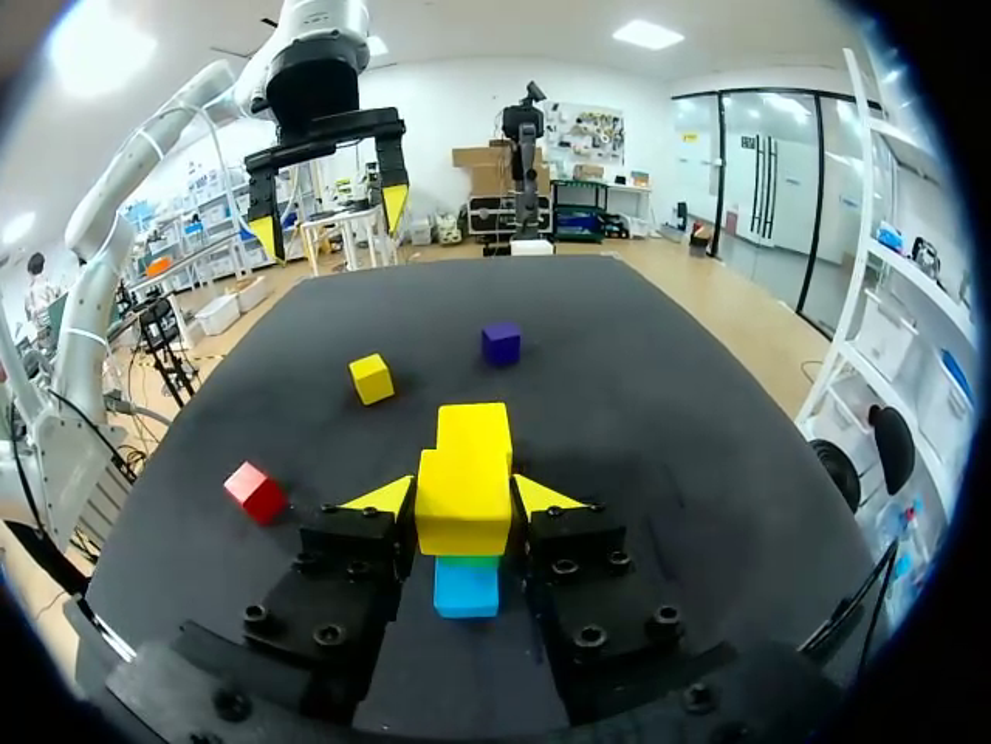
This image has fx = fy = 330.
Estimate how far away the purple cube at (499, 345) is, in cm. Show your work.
Actual size ≈ 3.8 cm
Edge pixels: (482, 345), (521, 345)
Size in pixels = 521 - 482 = 39 px
Depth = focal length × actual size / size in pixels = 330 × 3.8 / 39 = 32.2 cm
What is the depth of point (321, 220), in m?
1.78
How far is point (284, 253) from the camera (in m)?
0.21
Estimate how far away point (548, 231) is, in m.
3.58
